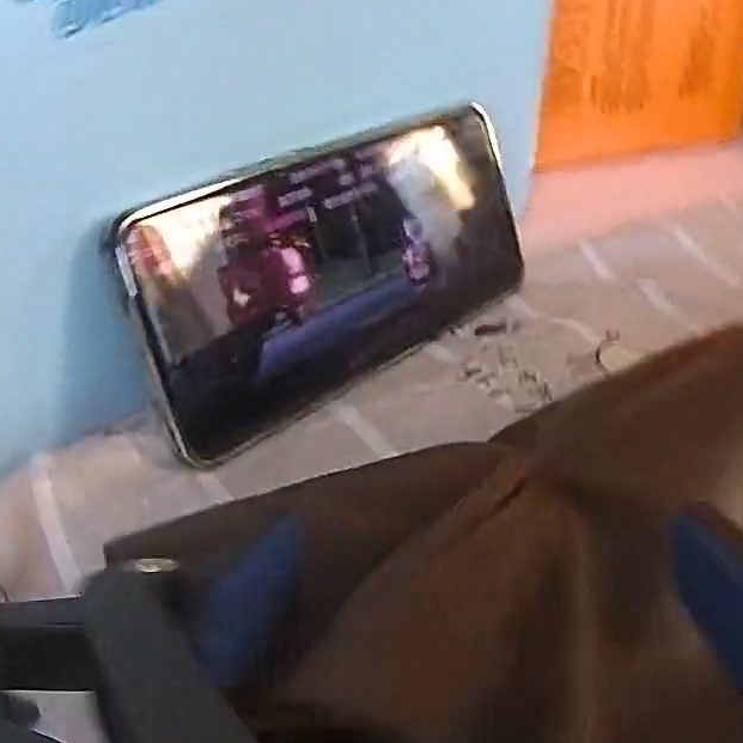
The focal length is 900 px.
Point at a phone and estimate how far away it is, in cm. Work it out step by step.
Position in the image: (291, 278)
Edges: (287, 159), (363, 374)
Size in the image = sqrt((363 - 287)**2 + (374 - 159)**2) = 228 px
Physical size ~ 7.0 cm
Depth = focal length * physical size / size in the image = 900 * 7.0 / 228 = 27.6 cm
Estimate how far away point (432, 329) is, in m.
0.30
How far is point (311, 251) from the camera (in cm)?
26.5
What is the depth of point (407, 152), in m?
0.30
